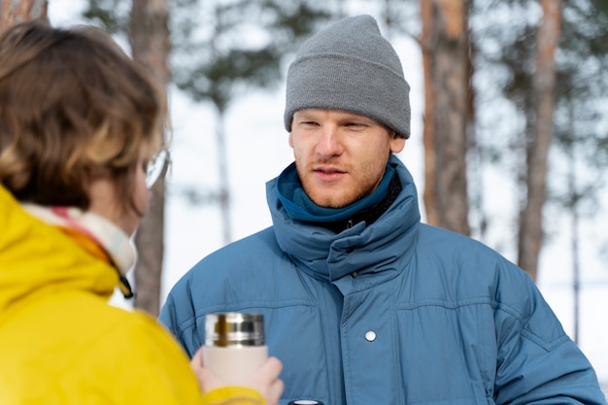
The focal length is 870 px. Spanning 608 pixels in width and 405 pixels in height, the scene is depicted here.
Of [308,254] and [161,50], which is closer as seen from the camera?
[308,254]

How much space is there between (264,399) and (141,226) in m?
8.76

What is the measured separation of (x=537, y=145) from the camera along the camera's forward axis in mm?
14594

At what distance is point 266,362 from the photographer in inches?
71.3

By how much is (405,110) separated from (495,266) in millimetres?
690

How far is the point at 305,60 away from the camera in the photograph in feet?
10.3

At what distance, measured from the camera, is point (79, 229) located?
5.33 feet

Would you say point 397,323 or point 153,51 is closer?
point 397,323

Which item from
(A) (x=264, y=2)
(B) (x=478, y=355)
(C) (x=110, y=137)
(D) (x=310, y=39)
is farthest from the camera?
(A) (x=264, y=2)

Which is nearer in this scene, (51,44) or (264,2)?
(51,44)

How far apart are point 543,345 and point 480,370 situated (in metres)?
0.26

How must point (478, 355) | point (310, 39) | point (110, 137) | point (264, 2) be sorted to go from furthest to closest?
point (264, 2) > point (310, 39) > point (478, 355) > point (110, 137)

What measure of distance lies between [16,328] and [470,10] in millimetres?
16029

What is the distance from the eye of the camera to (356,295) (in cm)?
274

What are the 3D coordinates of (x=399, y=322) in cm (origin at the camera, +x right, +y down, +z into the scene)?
(30, 38, 275)

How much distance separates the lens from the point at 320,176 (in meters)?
2.98

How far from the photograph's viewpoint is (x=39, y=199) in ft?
5.43

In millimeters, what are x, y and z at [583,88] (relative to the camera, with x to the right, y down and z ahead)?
(5870, -2389, 18234)

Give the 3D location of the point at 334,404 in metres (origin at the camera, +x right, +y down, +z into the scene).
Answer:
(0.10, 0.63, 2.70)

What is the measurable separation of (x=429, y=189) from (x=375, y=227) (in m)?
11.6

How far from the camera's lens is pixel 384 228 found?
2.77m

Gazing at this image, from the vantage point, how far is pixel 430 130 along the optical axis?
13.8 meters

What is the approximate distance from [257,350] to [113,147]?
0.51 metres
